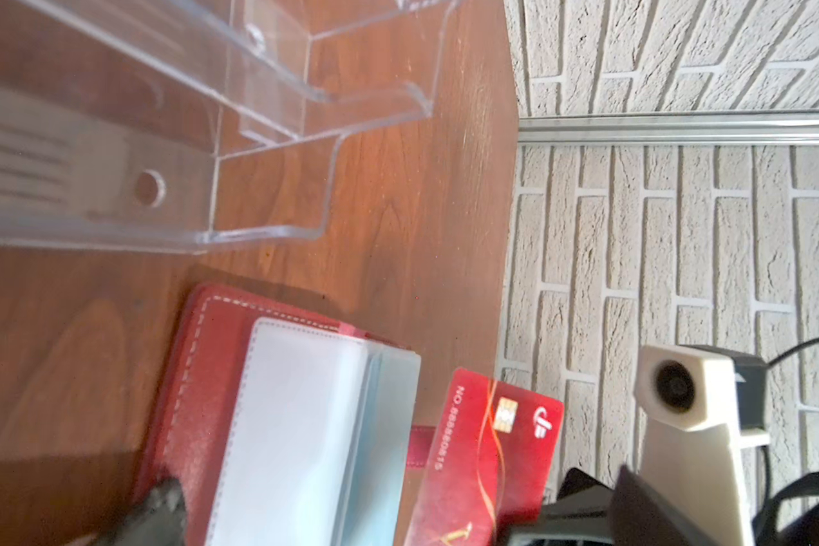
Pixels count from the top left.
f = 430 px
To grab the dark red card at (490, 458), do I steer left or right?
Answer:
right
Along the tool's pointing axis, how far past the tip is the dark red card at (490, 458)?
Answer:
roughly 5.3 centimetres
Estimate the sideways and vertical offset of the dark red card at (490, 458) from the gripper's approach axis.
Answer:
right 3.6 centimetres / down 5.5 centimetres
